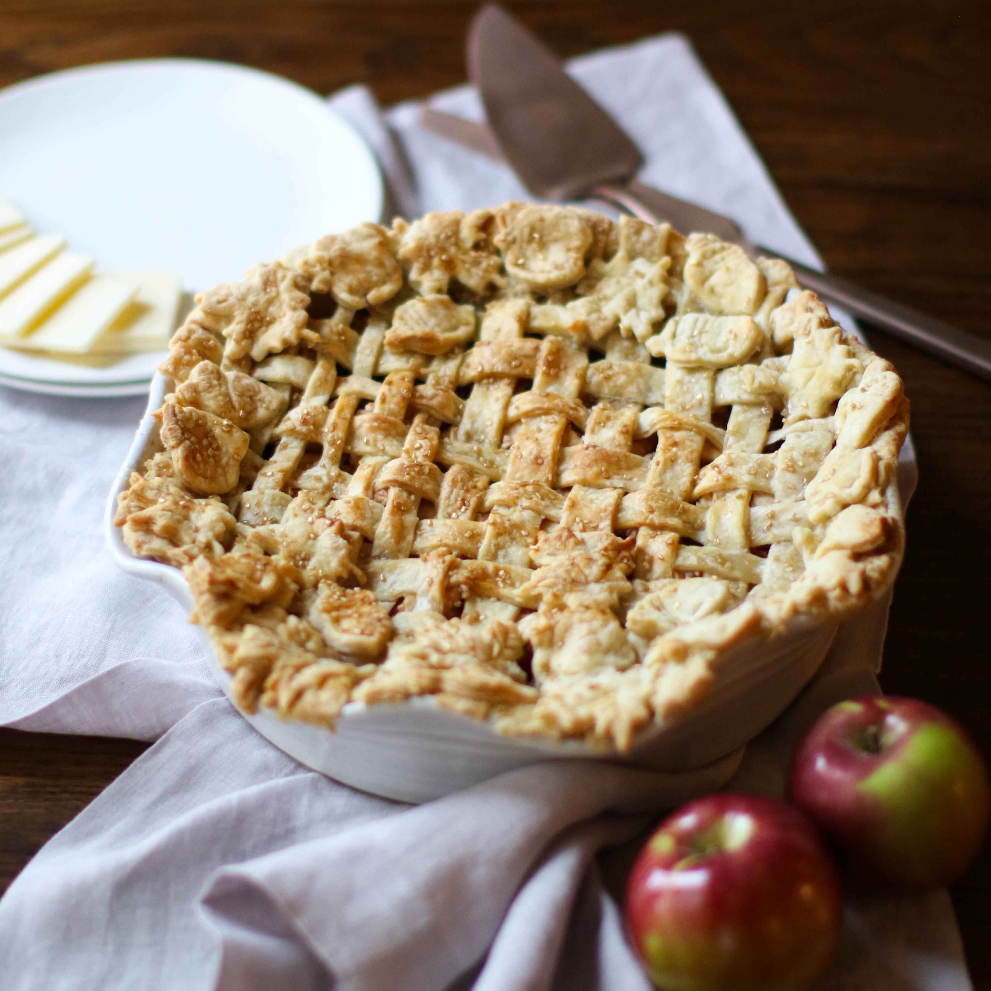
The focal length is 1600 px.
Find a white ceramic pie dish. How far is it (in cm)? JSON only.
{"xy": [472, 745], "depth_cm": 47.8}
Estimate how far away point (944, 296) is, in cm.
70.7
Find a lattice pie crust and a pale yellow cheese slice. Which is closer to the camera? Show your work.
Lattice pie crust: pixel (514, 471), depth ≈ 55.4 cm
Pale yellow cheese slice: pixel (82, 316), depth ≈ 66.3 cm
Comparison: 55.4 < 66.3
Closer: lattice pie crust
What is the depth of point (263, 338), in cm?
58.2
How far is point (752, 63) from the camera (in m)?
0.85
